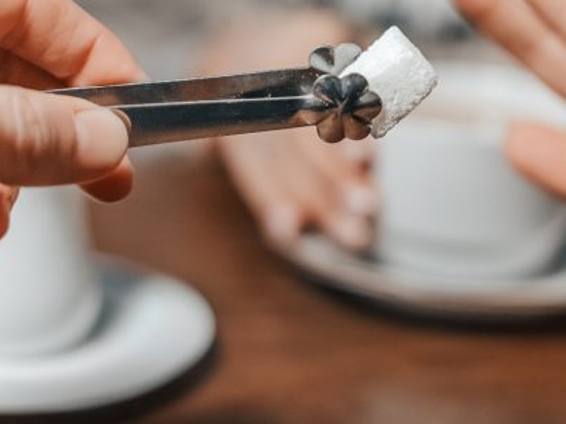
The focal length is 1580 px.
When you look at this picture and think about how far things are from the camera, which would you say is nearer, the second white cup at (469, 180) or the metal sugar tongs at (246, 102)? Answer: metal sugar tongs
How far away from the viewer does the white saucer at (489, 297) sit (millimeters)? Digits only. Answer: 552
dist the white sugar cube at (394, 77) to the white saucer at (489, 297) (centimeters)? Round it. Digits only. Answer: 16
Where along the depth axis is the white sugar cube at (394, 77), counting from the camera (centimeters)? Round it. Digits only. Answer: 42
